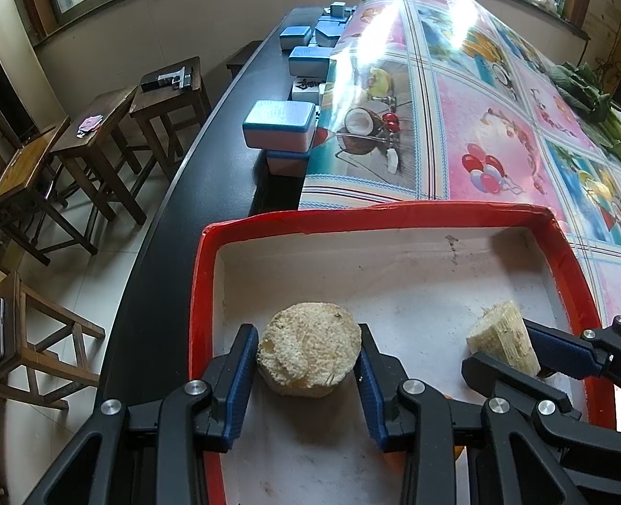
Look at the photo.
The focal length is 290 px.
Q: What's the 3D distance the spot at pixel (463,337) to the spot at pixel (328,283), in inches?
A: about 2.9 in
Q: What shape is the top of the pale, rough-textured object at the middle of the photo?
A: Roughly round
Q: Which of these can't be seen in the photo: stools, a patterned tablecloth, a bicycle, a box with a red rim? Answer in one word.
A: Bicycle
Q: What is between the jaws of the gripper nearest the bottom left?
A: A pale, rough, stubby piece
Q: distance the round stub at (310,349) and the spot at pixel (163,222)
In inches, please.
A: about 5.1 in
